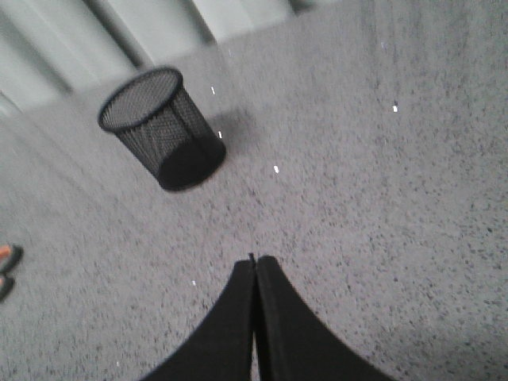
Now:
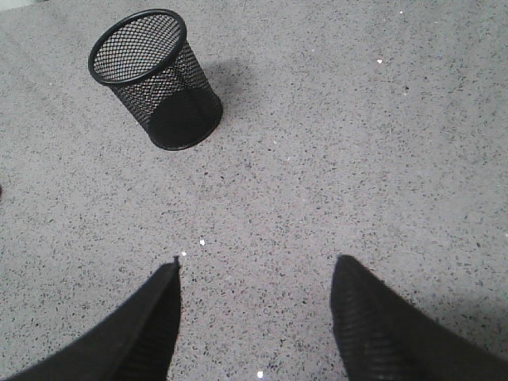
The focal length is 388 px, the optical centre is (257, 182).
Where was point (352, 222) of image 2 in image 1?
[358, 228]
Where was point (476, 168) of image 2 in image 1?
[475, 160]
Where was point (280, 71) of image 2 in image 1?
[276, 110]
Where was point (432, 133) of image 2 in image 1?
[426, 137]
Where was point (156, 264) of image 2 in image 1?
[167, 297]
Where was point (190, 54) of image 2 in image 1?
[187, 97]
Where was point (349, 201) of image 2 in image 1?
[353, 209]
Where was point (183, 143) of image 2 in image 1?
[190, 182]
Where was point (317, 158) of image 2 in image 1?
[317, 176]
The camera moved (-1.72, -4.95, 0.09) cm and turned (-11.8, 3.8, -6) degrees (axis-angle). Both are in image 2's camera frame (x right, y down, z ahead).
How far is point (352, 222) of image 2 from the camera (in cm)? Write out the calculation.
In image 1: (358, 228)
Lens distortion: small
Without the rotation = (358, 228) rotated by (11.8, -3.8, 6) degrees = (329, 157)
Parallax in y = 157 − 222 = -65 px
Pixels from centre = 157 − 182 = -25 px
Depth = (focal length × move down − pixels from centre × move ahead) ÷ parallax = (388 × (-4.95) − (-25) × 0.09) ÷ (-65) = (-1920.6 − (-2.25)) ÷ (-65) = -1918.35 ÷ (-65) = 29.5 cm
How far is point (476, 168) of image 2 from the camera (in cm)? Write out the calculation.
In image 1: (475, 160)
Lens distortion: small
Without the rotation = (475, 160) rotated by (11.8, -3.8, 6) degrees = (453, 102)
Parallax in y = 102 − 168 = -66 px
Pixels from centre = 102 − 182 = -80 px
Depth = (focal length × move down − pixels from centre × move ahead) ÷ parallax = (388 × (-4.95) − (-80) × 0.09) ÷ (-66) = (-1920.6 − (-7.2)) ÷ (-66) = -1913.4 ÷ (-66) = 29.0 cm
